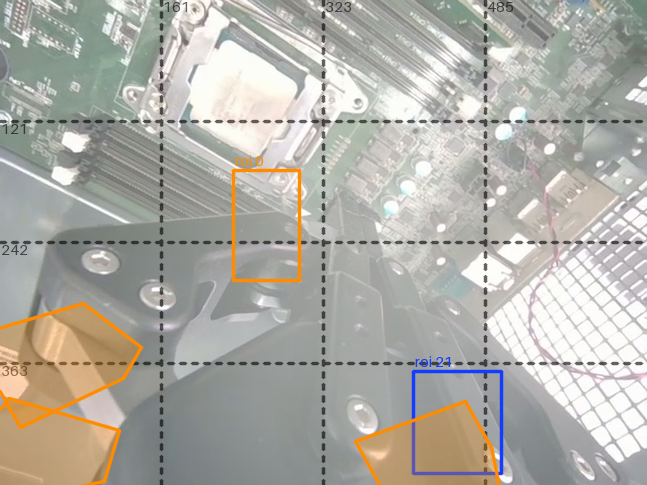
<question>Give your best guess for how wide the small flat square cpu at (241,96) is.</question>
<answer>1.8 inches</answer>
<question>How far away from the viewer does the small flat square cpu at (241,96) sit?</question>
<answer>7.3 inches</answer>
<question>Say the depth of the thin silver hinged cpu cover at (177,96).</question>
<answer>7.3 inches</answer>
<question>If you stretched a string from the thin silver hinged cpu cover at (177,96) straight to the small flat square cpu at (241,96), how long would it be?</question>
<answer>1.2 inches</answer>
